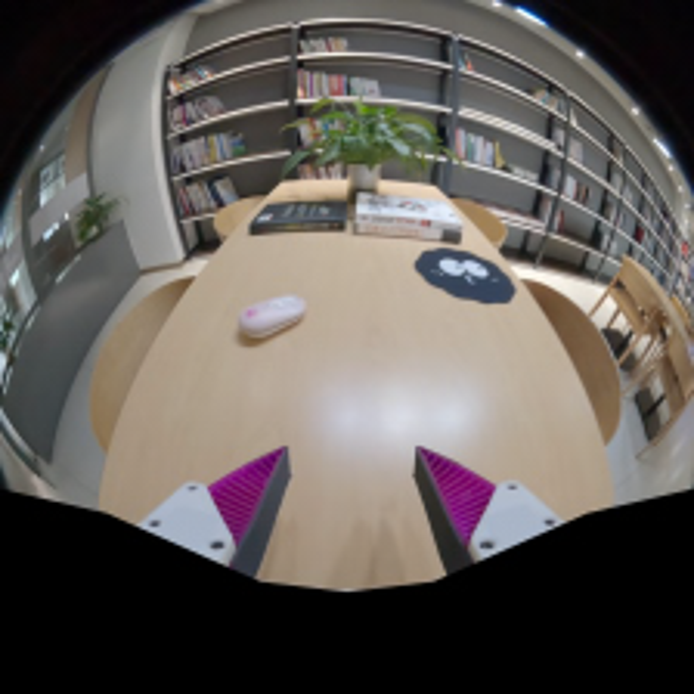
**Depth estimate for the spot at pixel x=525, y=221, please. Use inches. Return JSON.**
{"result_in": 71}

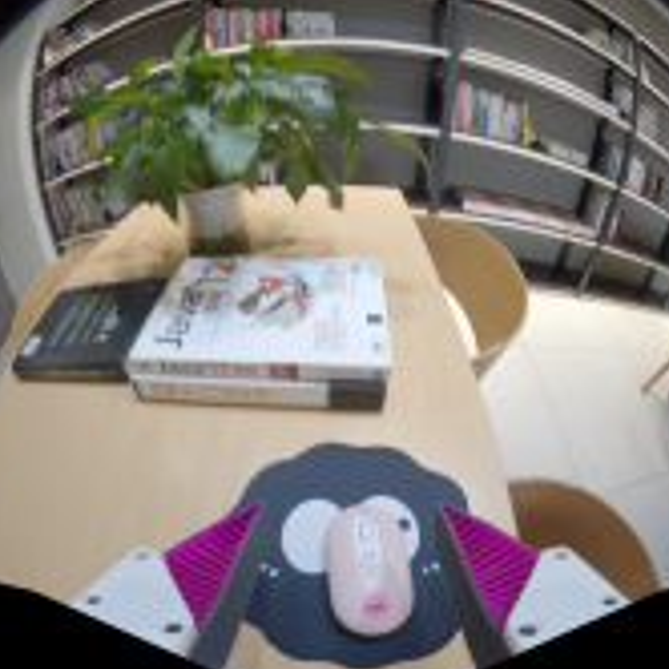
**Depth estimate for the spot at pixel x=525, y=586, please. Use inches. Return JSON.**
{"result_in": 3}

